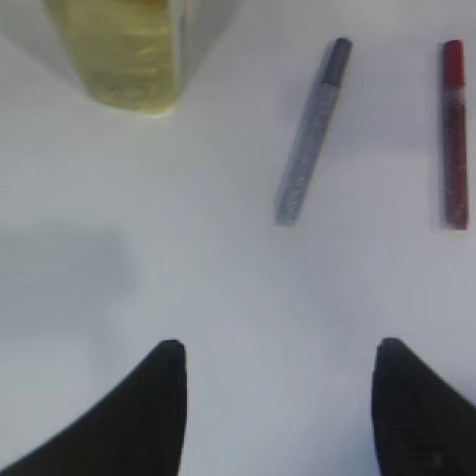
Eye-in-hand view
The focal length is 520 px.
Q: What width must the gripper clear to close on the grey pen?
A: Around 17 mm.
Q: Depth to the grey pen, please.
A: Around 348 mm.
Q: How long is the grey pen at its longest point?
A: Around 133 mm.
Q: How much distance separates the camera from the bottle?
A: Around 250 mm.
Q: What is the distance between the grey pen at 321,103 and the bottle at 118,41, measured point to point?
A: Around 145 mm.
